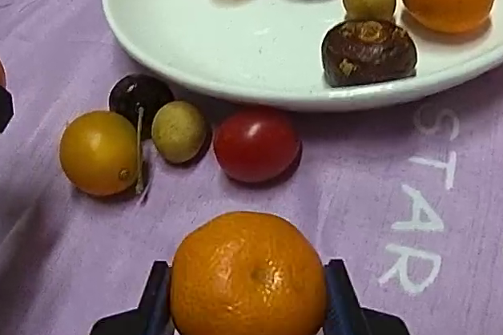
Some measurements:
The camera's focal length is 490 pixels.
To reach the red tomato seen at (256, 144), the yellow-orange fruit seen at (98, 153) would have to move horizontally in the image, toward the right.
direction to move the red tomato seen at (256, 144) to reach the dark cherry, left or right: left
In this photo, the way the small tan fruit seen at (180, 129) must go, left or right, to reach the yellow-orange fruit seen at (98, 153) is left.
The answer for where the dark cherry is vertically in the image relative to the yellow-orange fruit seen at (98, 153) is up.
